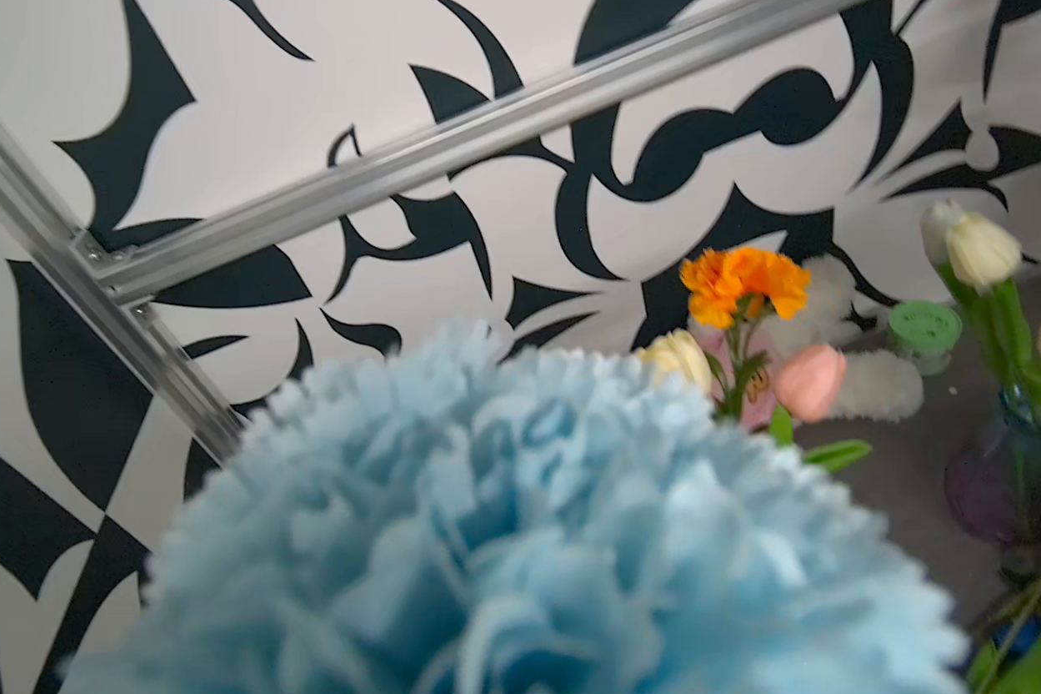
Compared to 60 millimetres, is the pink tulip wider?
nope
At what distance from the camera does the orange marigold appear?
approximately 334 millimetres
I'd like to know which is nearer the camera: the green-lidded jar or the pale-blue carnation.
the pale-blue carnation
